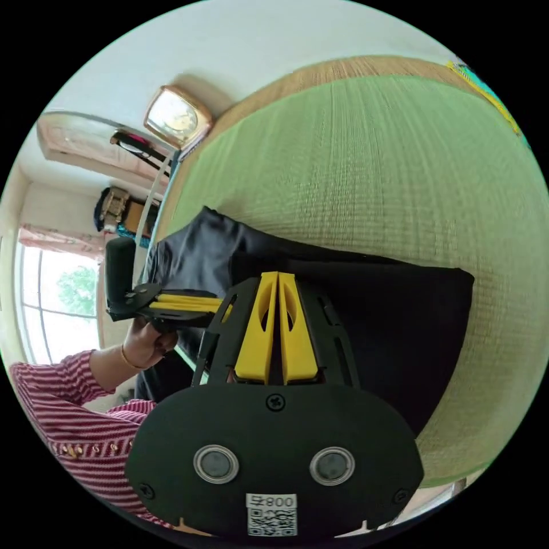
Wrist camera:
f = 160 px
From the viewpoint of this shot, is the surface at (397, 167) under 8.3 cm away?
A: No
B: Yes
A: No
From the viewpoint of this shot, is the surface at (357, 239) under 36 cm away?
A: Yes
B: No
A: Yes
From the viewpoint of this shot, is the surface at (418, 254) under 20 cm away?
A: Yes
B: No
A: Yes
From the viewpoint of this shot, is the surface at (310, 176) under 9 cm away?
A: No
B: Yes
A: No
